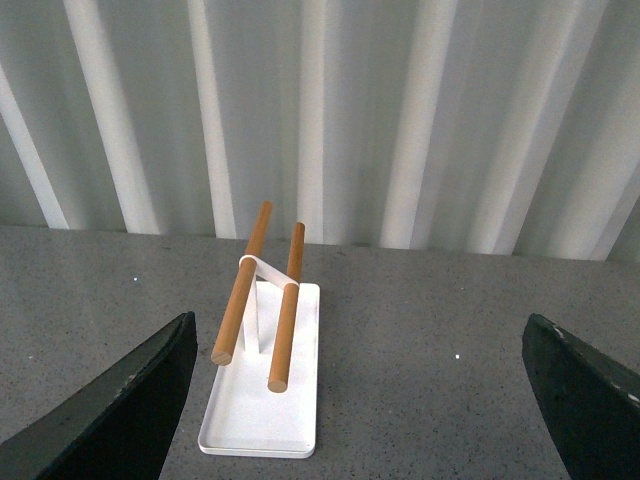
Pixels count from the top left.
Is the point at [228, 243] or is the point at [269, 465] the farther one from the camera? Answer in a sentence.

My answer is the point at [228, 243].

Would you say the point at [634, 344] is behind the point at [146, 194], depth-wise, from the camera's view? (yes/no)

no

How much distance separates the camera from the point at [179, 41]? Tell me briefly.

About 53.9 centimeters.

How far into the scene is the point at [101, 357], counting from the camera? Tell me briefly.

Roughly 44.6 centimeters.

